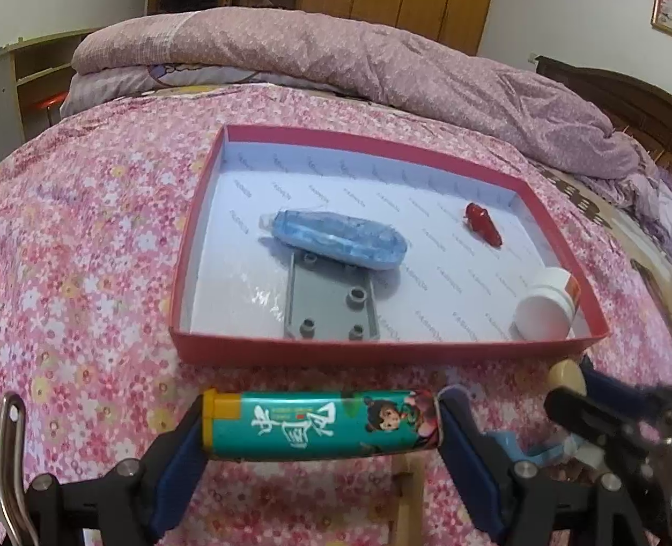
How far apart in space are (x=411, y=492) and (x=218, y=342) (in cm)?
10.2

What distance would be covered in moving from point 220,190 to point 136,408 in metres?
0.152

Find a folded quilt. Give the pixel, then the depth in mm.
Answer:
[338,50], 607 mm

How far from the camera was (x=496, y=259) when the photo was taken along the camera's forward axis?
9.34 inches

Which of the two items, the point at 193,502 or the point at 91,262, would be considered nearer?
the point at 193,502

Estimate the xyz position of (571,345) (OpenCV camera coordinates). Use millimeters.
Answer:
(154, 41, 170)

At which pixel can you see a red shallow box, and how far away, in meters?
(386, 348), 0.137 meters

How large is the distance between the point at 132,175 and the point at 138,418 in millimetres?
182

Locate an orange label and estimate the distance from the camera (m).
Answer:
(573, 290), 0.178 m

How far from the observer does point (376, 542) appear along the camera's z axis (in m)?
0.103

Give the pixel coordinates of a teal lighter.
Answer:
(322, 425)

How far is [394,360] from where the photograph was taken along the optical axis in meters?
0.150

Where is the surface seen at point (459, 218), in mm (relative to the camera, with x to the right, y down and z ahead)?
(102, -47, 257)

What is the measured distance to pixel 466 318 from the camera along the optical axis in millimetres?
192

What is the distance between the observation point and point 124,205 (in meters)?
0.190

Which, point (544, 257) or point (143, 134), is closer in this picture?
point (544, 257)

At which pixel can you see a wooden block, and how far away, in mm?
(405, 511), 106 mm

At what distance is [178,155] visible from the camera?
0.229 m

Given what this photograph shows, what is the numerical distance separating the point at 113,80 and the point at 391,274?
0.795m

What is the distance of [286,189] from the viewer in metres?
0.227

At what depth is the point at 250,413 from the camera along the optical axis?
0.091m

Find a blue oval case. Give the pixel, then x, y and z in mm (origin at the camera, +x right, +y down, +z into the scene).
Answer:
(336, 240), at (0, -18, 180)

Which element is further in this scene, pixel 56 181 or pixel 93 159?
pixel 93 159
